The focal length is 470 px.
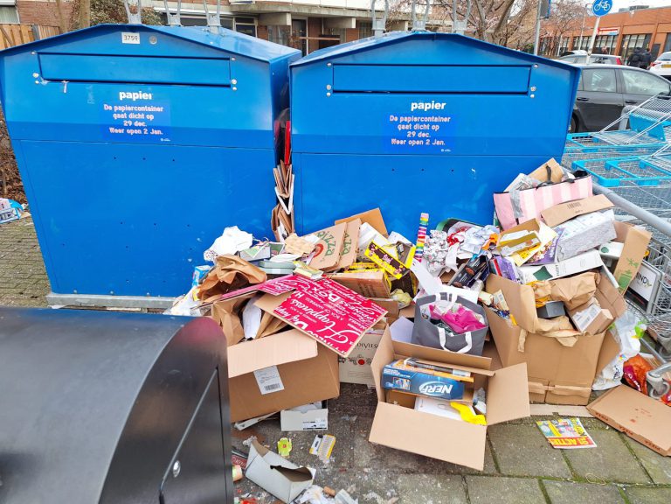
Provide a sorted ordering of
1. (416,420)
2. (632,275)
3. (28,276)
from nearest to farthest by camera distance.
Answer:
(416,420)
(632,275)
(28,276)

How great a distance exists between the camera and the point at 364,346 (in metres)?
2.67

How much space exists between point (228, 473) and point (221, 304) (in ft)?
3.74

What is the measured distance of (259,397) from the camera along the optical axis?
96.8 inches

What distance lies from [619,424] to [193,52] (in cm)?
320

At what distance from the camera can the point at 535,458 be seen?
2.31 meters

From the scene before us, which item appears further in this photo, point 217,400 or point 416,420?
point 416,420

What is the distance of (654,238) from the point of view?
9.31 feet

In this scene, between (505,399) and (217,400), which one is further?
(505,399)

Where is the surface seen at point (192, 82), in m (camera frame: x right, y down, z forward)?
(-0.90, -1.06, 2.95)

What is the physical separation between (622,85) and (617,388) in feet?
24.6

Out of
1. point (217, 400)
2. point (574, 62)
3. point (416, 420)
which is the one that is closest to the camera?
point (217, 400)

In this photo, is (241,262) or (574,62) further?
(574,62)

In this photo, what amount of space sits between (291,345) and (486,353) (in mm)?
1172

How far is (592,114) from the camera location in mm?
8320

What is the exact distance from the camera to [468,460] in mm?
2096

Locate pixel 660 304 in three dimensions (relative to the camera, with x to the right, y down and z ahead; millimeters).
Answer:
(1867, 298, 2699)

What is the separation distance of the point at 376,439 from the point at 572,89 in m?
2.36

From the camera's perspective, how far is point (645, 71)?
27.3ft

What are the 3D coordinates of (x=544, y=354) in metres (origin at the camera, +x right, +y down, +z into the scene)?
(1.13, 0.55, 2.54)

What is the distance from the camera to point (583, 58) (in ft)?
45.1

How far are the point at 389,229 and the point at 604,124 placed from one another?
6.97 meters

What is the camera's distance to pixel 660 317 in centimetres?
264
